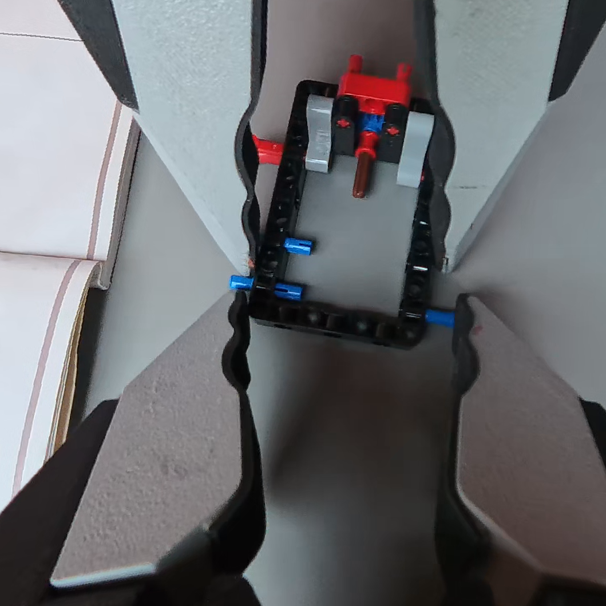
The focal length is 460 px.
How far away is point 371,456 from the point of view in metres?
0.14

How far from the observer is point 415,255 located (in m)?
0.15

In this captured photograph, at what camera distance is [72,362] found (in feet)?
0.49

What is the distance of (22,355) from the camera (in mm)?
148

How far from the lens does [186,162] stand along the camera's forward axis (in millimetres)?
114

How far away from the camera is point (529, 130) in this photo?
10.3 cm

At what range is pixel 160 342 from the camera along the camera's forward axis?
0.16 meters

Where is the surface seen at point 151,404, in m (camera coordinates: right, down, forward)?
(-0.029, 0.020, 0.092)

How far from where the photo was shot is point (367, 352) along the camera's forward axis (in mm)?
150

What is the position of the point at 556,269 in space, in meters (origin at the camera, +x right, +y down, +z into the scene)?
(0.088, -0.011, 0.152)

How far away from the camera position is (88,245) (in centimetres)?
16.6

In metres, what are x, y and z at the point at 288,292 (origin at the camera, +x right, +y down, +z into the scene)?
(-0.004, -0.002, 0.151)
